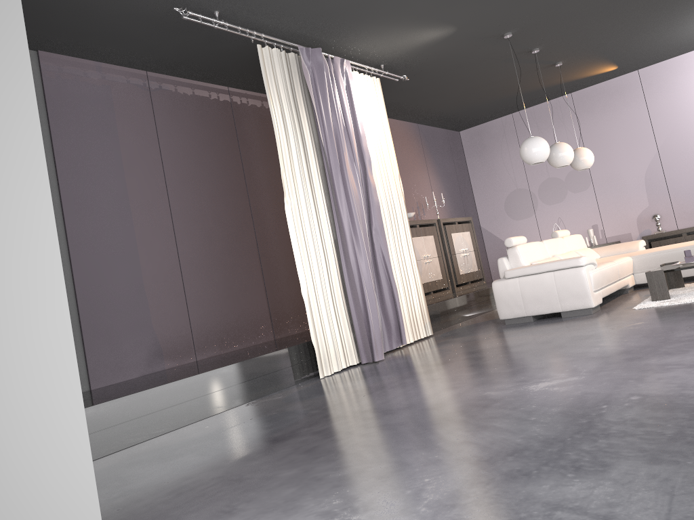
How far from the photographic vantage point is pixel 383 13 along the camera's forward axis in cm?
534

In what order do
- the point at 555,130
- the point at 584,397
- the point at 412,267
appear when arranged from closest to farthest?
the point at 584,397 < the point at 412,267 < the point at 555,130

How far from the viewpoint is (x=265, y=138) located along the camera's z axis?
21.8ft

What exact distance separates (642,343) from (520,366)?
0.74 meters

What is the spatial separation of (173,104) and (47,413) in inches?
168

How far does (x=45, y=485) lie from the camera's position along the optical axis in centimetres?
196

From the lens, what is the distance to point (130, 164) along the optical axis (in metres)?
5.21

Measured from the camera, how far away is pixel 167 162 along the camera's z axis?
5.53 m

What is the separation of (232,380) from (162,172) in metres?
2.15

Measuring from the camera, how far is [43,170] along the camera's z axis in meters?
1.87

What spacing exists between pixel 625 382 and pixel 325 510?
1627 mm

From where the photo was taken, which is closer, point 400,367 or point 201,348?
point 400,367

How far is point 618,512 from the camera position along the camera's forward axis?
151cm

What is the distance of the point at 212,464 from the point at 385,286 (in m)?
3.04

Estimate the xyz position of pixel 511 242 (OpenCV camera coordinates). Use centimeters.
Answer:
(172, 13, 629)

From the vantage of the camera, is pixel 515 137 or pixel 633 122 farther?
pixel 515 137

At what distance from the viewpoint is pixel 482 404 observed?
2.91 metres

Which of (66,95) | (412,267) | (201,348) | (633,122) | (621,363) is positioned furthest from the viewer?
(633,122)

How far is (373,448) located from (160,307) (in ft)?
10.3

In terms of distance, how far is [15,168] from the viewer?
198cm

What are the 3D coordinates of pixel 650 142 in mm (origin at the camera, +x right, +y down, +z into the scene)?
(4506, -1306, 8919)

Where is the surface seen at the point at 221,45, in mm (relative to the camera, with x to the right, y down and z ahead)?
(-1116, -1647, 5329)

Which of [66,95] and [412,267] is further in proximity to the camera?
[412,267]
